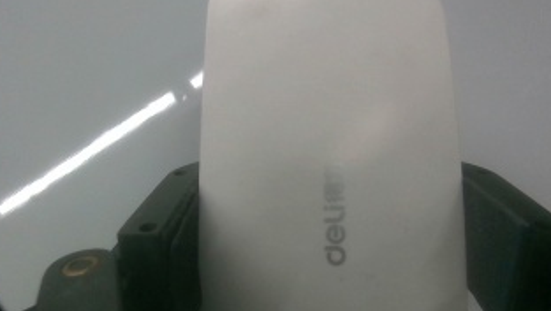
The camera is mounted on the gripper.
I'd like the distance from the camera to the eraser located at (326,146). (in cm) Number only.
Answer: 8.9
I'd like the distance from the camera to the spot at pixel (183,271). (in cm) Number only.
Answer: 7.7
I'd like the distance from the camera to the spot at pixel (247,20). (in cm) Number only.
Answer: 9.6
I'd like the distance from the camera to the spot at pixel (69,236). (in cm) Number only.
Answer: 13.9
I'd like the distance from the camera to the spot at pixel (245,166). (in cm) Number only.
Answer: 8.9
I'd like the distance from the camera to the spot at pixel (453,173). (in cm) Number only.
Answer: 8.9
